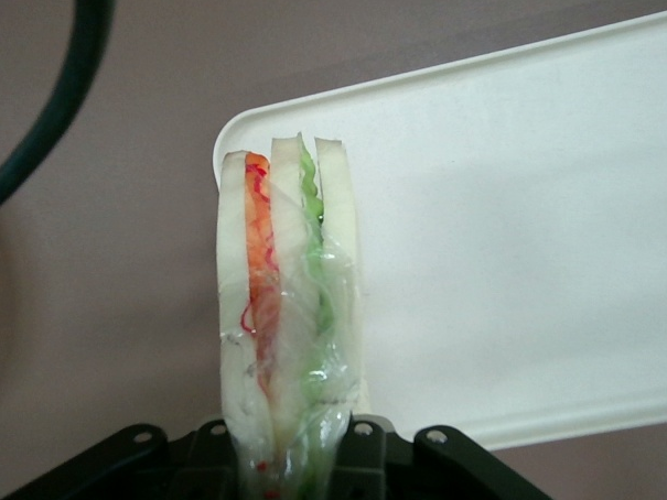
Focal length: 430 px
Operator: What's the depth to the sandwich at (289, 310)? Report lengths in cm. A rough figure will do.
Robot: 12
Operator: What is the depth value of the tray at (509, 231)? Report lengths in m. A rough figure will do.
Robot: 0.29
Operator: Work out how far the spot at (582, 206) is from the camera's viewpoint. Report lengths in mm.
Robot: 287
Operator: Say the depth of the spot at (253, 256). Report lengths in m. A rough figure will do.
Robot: 0.13
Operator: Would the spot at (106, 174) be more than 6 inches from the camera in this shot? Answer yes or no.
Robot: yes
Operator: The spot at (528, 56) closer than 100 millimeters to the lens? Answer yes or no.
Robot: no
